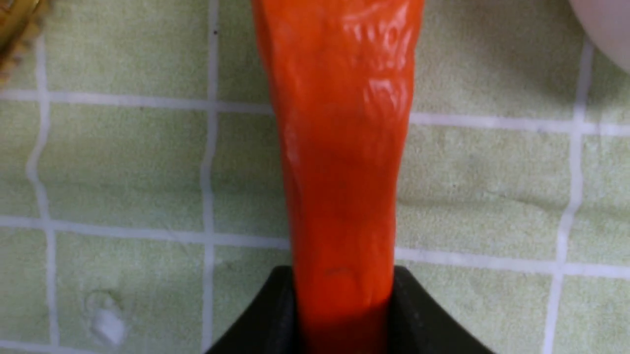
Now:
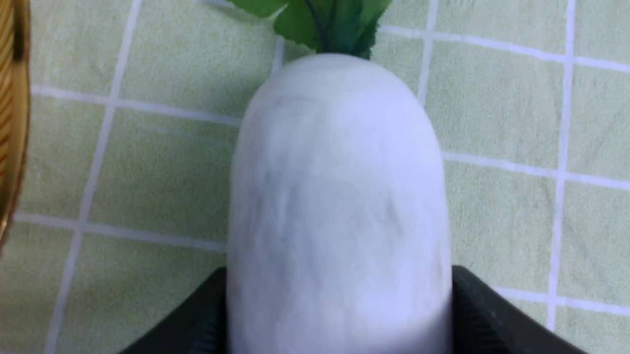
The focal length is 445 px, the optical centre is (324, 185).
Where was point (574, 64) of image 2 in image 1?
out of view
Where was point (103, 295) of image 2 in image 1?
out of view
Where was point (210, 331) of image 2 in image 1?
on the gripper
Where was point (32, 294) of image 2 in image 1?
out of view
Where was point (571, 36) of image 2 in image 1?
out of view
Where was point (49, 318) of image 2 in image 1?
out of view
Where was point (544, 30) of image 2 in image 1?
out of view
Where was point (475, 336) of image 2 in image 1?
on the gripper
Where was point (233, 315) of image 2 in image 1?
on the gripper
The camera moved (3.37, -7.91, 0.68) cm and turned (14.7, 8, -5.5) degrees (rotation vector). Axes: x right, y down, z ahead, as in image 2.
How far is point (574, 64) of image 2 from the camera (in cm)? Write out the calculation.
Match in image 1: out of view, so can't triangulate
Depth ~ 14.3 cm
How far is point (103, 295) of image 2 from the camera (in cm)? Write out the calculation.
Match in image 1: out of view, so can't triangulate
Depth ~ 12.4 cm
